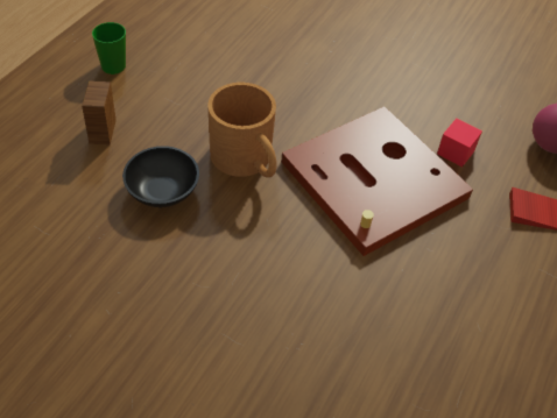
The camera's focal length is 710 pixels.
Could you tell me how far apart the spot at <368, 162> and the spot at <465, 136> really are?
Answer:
approx. 5.1 in
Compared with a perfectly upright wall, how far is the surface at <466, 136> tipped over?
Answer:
approx. 89 deg
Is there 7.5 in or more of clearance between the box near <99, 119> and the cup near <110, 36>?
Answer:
nope
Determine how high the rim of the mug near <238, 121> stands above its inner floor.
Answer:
approx. 3.3 in
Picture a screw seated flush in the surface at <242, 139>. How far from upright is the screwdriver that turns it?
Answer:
approx. 89 deg
